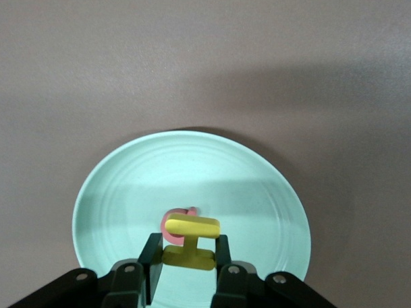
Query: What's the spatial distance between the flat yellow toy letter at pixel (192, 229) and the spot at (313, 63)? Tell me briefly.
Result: About 5.9 in apart.
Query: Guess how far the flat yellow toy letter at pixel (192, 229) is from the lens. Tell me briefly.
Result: Its depth is about 5.6 in.
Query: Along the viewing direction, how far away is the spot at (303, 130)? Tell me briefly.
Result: Somewhere near 8.2 in.
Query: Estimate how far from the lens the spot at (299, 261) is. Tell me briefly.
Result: 8.4 in, roughly.
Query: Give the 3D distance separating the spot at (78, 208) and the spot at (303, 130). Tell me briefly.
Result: 7.7 in
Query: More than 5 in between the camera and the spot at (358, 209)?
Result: yep
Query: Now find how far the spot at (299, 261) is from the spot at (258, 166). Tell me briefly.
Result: Best guess: 3.5 in.
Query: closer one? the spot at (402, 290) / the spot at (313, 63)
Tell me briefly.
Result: The closer one is the spot at (313, 63).
